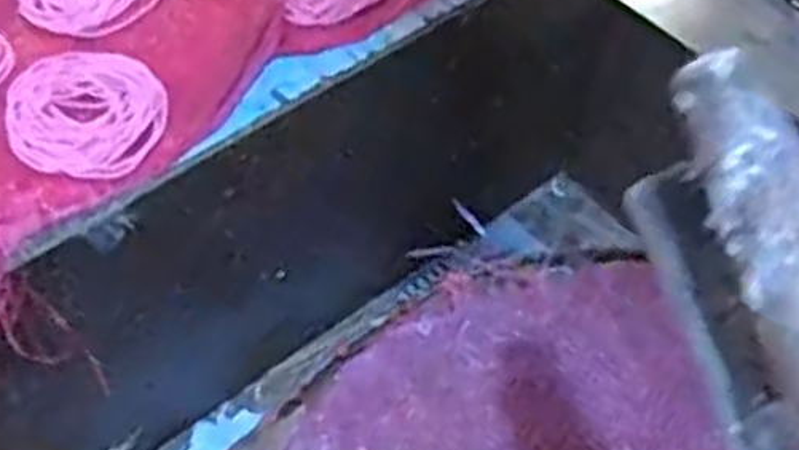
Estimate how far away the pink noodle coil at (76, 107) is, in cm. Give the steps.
Endpoints: (4, 115), (168, 115)
True size: about 7.9 cm
Size in pixels = 168 - 4 = 164 px
Focal length: about 1090 px
Distance = focal length * true size / size in pixels = 1090 * 7.9 / 164 = 52.5 cm
